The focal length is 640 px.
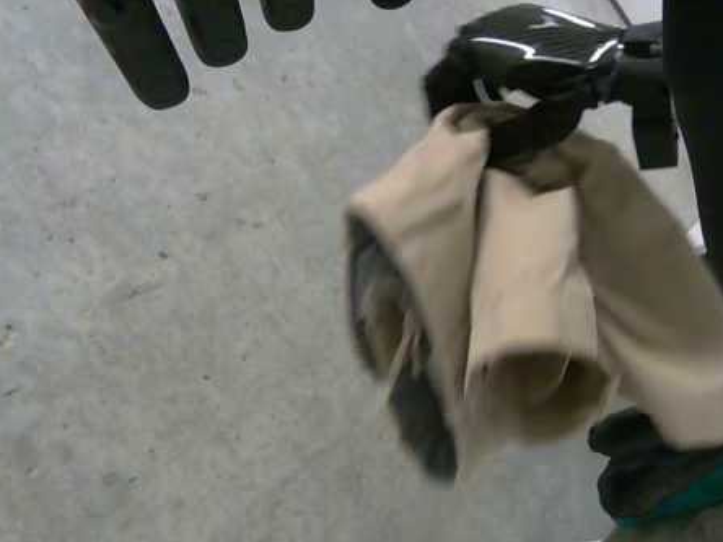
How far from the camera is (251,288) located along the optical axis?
822 mm

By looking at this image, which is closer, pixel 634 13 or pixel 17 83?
pixel 17 83

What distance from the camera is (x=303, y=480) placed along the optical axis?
29.59 inches

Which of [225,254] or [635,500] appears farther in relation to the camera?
[225,254]

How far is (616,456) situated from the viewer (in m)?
0.59

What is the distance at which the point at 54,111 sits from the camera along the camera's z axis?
0.76m

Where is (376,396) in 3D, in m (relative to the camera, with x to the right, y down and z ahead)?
(0.022, 0.168, 0.872)

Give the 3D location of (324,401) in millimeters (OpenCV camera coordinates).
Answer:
(-45, 163, 818)

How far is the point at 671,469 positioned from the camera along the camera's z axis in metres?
0.56

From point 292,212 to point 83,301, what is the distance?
1.058ft

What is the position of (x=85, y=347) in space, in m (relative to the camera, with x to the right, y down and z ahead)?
(-0.277, 0.076, 0.665)

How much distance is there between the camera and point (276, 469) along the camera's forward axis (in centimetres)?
73.6

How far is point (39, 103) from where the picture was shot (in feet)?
2.46

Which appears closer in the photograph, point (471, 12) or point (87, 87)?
point (87, 87)

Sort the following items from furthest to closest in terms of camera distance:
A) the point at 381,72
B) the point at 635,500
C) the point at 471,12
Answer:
the point at 471,12
the point at 381,72
the point at 635,500

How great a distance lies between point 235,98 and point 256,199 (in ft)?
0.57

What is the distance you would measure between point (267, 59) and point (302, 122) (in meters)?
0.12

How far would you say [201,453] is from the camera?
27.25 inches

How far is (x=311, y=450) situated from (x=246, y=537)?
12.8 centimetres

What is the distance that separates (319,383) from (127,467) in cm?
25.5

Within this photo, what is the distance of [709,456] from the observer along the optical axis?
0.53 m

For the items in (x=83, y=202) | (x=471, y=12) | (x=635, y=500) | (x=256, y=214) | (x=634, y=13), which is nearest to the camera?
(x=635, y=500)

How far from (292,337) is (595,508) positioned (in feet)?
2.01
